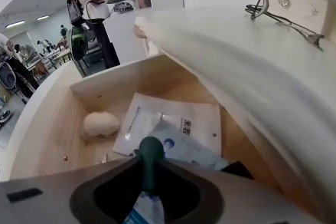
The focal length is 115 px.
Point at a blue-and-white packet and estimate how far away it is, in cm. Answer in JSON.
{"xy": [193, 150], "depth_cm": 13.6}
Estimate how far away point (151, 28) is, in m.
0.123
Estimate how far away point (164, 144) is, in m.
0.148
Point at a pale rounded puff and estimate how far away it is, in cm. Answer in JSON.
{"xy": [100, 123], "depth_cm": 16.9}
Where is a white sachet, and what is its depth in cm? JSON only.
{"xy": [172, 115], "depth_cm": 17.9}
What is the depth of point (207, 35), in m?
0.064
